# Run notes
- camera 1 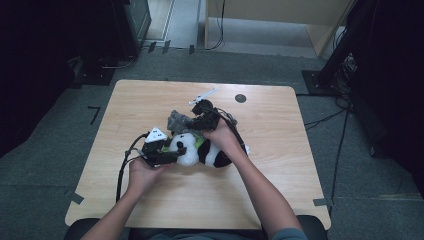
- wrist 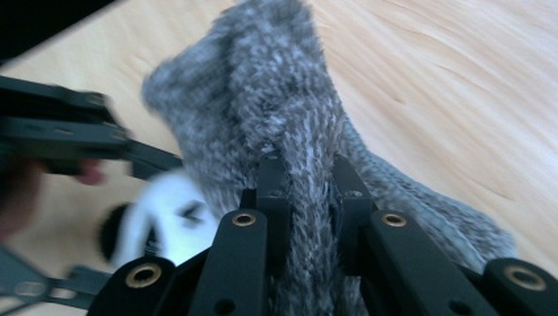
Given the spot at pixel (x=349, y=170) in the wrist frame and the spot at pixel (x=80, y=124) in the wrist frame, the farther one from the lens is the spot at pixel (x=80, y=124) in the wrist frame.
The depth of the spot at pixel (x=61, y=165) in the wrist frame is fifteen centimetres.
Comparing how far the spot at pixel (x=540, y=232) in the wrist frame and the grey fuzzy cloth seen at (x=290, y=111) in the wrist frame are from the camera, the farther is the spot at pixel (x=540, y=232) in the wrist frame.
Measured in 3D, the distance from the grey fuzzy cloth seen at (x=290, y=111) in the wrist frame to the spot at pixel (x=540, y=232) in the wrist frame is nineteen centimetres.
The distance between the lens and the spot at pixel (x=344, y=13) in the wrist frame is twenty-seven centimetres.
